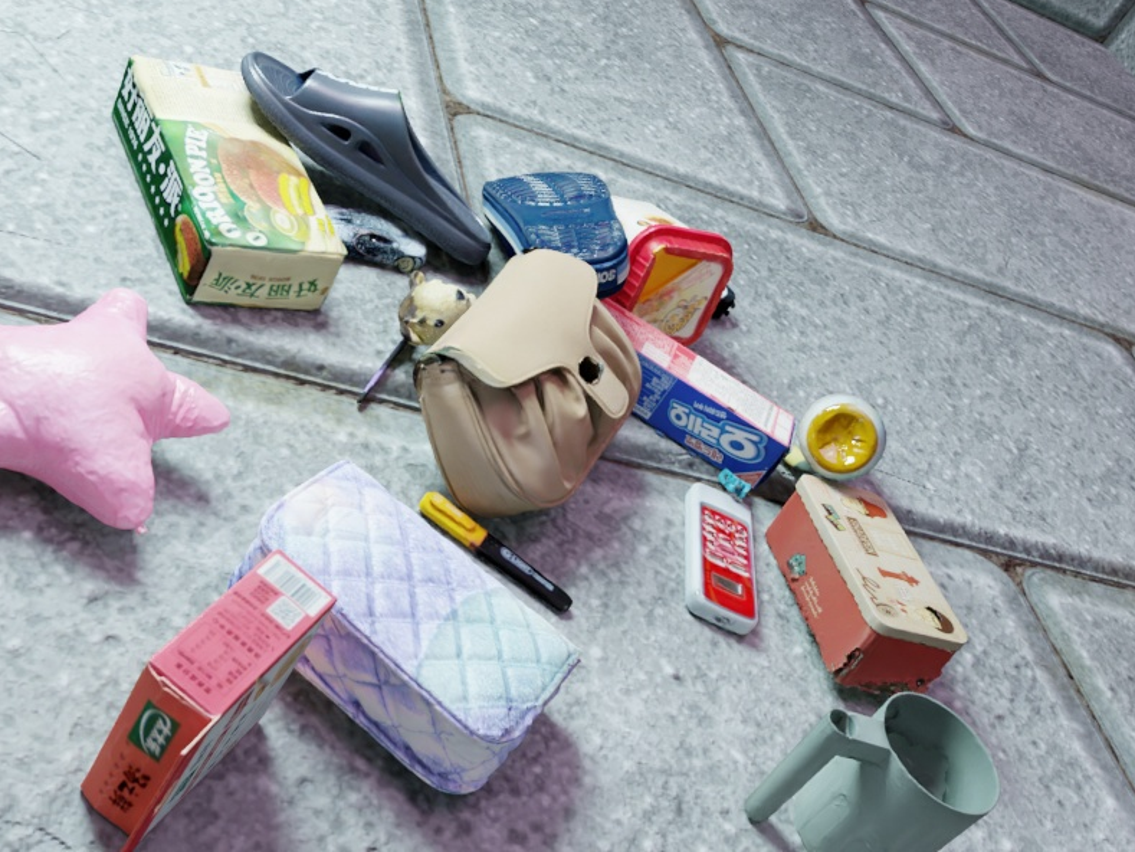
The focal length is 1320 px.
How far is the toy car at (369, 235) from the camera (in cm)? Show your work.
Edge pixels: (332, 222), (427, 251)
Real span parallel to the image plane ≈ 8.3 cm
Apparent span = √((427 − 332)² + (251 − 222)²) = 99 px
Distance = focal length × real span ÷ apparent span = 1320 × 8.3 ÷ 99 = 110.7 cm
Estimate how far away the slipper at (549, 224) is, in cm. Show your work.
Edge pixels: (483, 185), (628, 260)
Real span parallel to the image plane ≈ 14.1 cm
Apparent span = √((628 − 483)² + (260 − 185)²) = 163 px
Distance = focal length × real span ÷ apparent span = 1320 × 14.1 ÷ 163 = 114.2 cm
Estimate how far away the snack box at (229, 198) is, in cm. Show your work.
Edge pixels: (176, 62), (278, 308)
Real span parallel to the image plane ≈ 20.9 cm
Apparent span = √((278 − 176)² + (308 − 62)²) = 266 px
Distance = focal length × real span ÷ apparent span = 1320 × 20.9 ÷ 266 = 103.7 cm
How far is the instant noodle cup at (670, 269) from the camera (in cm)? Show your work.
Edge pixels: (613, 196), (694, 342)
Real span parallel to the image plane ≈ 15.1 cm
Apparent span = √((694 − 613)² + (342 − 196)²) = 167 px
Distance = focal length × real span ÷ apparent span = 1320 × 15.1 ÷ 167 = 119.4 cm
